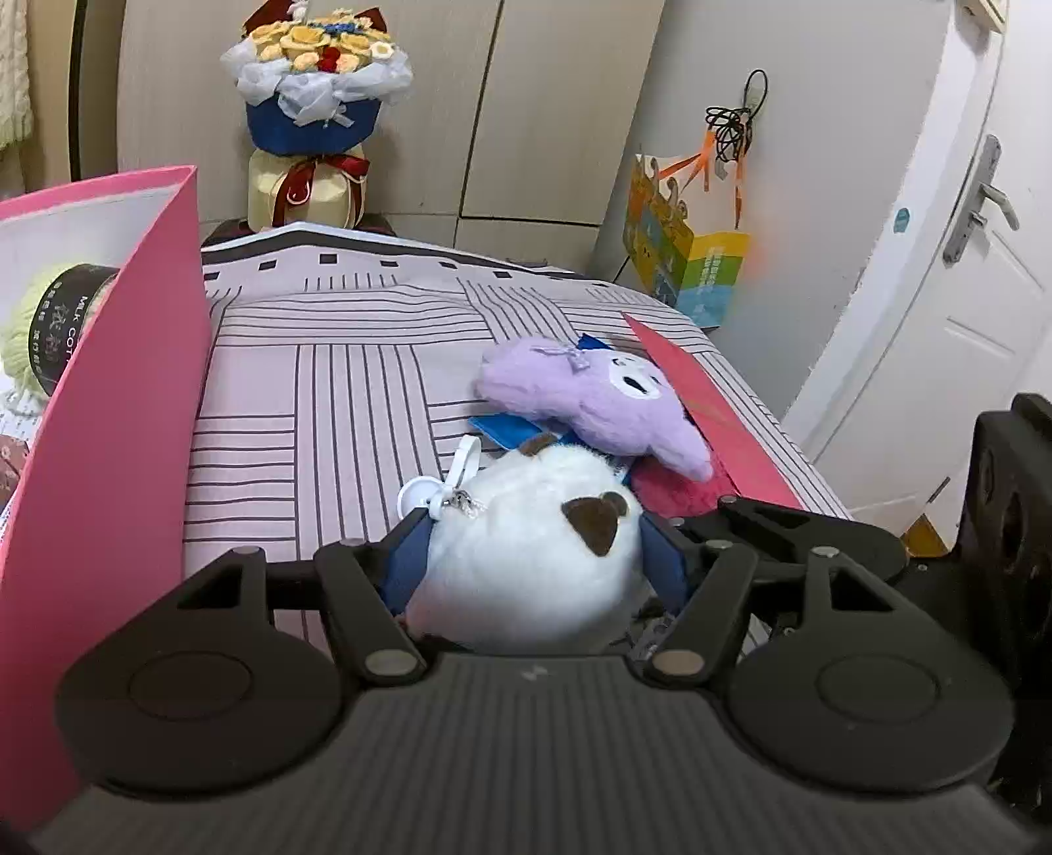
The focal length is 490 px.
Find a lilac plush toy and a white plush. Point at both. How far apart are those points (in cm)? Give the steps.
Lilac plush toy: at (615, 399), depth ≈ 21.4 cm
White plush: at (513, 580), depth ≈ 12.7 cm
Gap across the image ≈ 6.5 cm
Depth gap = 21.4 − 12.7 = 8.7 cm
Straight-line distance = √(gap across the image² + depth gap²) = √(6.5² + 8.7²) = 10.9 cm
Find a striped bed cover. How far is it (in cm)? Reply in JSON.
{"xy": [348, 342], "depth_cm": 29.0}
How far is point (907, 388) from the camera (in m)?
0.676
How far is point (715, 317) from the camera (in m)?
0.759
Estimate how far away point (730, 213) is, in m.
0.668
